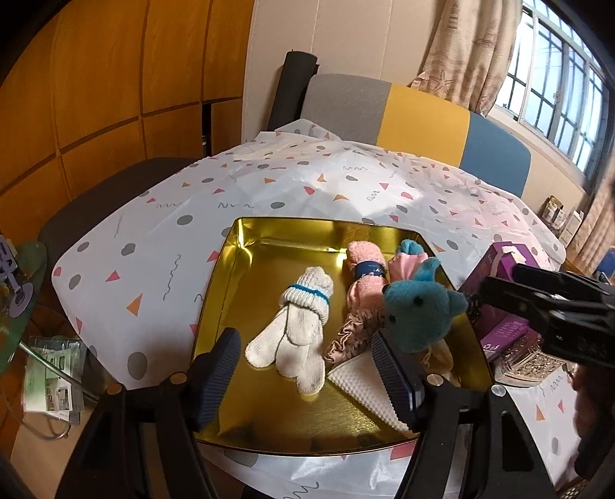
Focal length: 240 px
Operator: Compute the depth of the spot at column 283, row 425 in camera coordinates.
Robot: 17.8 centimeters
Operator: Depth to the spot at column 330, row 134, please.
Robot: 92.3 centimeters
Operator: I'd like the distance from the camera to the spot at column 498, row 184.
Robot: 75.5 centimeters
Operator: Work out how far the spot at column 283, row 425 is from the spot at column 330, row 134.
Robot: 105.3 centimeters
Operator: the camera and the spot at column 273, row 222 more than 70 centimeters apart? (Y/N)
Robot: N
Operator: Depth of the spot at column 314, row 189 from the viewer?
Robot: 51.1 centimeters
